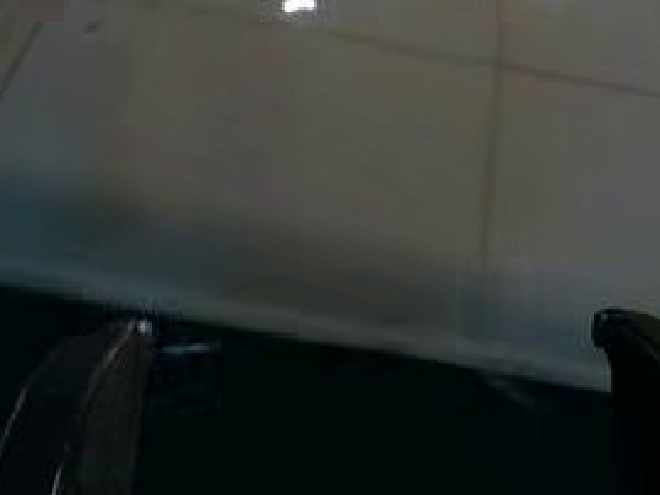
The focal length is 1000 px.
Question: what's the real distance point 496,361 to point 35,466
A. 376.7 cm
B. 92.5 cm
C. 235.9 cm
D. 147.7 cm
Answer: B.

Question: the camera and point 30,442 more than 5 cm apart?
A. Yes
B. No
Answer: A.

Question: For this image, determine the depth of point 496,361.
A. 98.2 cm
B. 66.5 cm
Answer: A.

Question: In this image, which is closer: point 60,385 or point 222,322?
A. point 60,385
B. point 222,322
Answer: A.

